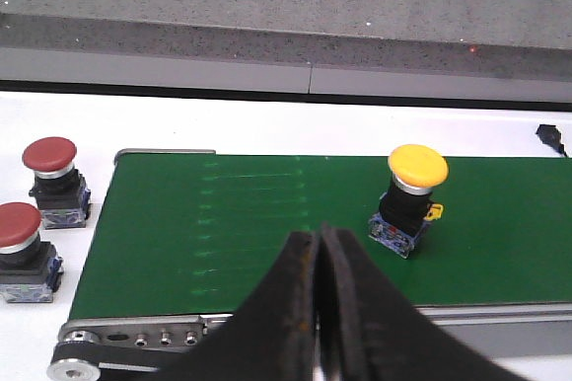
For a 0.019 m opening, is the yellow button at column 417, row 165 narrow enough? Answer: no
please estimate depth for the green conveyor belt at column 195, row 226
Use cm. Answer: Looks like 34.3 cm.
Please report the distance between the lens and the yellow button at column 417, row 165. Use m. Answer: 0.305 m or so.
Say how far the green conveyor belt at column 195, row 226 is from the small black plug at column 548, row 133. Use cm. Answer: Somewhere around 44.2 cm.
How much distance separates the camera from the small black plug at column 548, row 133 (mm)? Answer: The small black plug at column 548, row 133 sits about 583 mm away.
